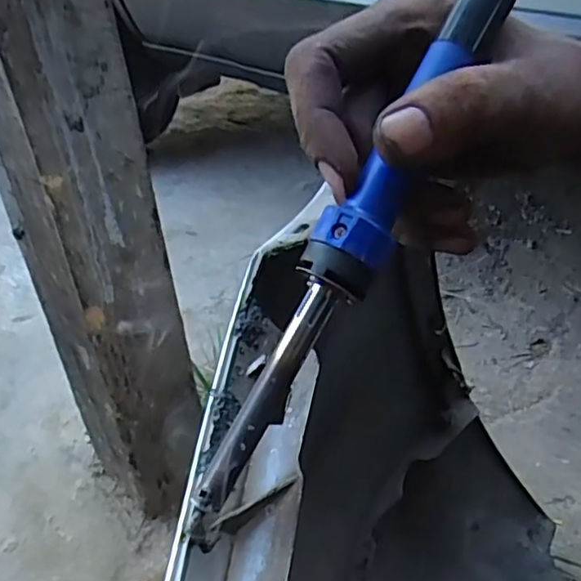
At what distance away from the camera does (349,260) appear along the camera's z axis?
0.682 feet

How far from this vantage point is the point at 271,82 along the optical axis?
1.168 meters

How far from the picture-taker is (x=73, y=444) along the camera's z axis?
0.775m

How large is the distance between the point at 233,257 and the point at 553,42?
917 millimetres

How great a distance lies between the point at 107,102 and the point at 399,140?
371mm

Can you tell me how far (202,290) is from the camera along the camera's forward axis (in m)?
1.069

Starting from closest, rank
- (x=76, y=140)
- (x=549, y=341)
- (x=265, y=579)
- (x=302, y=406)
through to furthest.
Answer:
(x=265, y=579) < (x=302, y=406) < (x=76, y=140) < (x=549, y=341)

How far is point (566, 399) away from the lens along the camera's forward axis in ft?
2.765

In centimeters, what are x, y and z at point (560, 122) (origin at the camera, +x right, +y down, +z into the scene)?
(10.0, -6.0, 23.8)

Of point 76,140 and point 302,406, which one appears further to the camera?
point 76,140

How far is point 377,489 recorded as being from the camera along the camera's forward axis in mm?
514

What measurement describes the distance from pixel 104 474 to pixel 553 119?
66.2 cm

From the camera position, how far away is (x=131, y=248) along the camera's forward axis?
57.6 cm

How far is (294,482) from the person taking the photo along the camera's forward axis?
0.224 m

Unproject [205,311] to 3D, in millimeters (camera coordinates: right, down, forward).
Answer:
(-132, 40, 1009)

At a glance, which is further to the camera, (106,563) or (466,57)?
(106,563)

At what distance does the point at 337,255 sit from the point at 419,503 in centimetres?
45.6

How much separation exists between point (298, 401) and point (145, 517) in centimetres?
54.0

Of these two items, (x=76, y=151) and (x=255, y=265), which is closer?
(x=255, y=265)

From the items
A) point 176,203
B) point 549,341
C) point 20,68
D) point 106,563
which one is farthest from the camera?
point 176,203

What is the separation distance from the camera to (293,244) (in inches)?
11.27

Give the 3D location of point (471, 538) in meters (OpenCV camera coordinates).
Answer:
(0.179, 0.246, 0.589)

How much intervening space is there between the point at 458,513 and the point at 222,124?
1.553 metres
